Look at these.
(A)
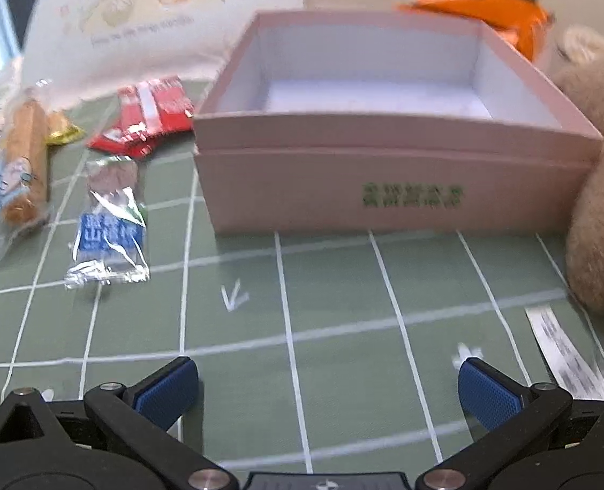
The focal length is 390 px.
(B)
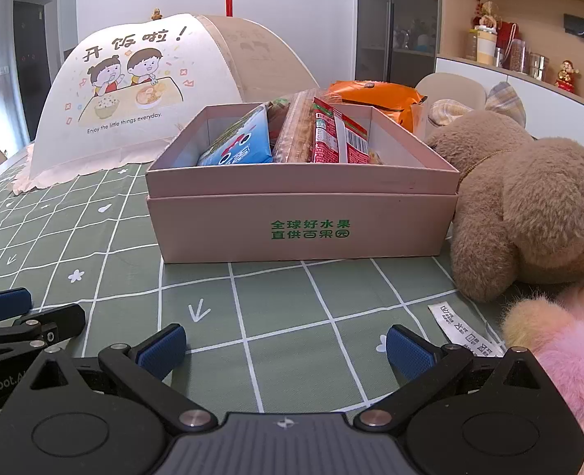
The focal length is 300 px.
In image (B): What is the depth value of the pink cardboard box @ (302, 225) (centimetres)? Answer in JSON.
{"value_cm": 18.4}
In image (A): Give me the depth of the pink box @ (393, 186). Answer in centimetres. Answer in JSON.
{"value_cm": 17.5}
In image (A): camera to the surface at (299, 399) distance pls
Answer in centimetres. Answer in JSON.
{"value_cm": 13.9}
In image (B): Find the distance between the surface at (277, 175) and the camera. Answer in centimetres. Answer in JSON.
{"value_cm": 16.6}
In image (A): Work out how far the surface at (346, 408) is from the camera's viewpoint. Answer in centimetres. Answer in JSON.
{"value_cm": 13.6}
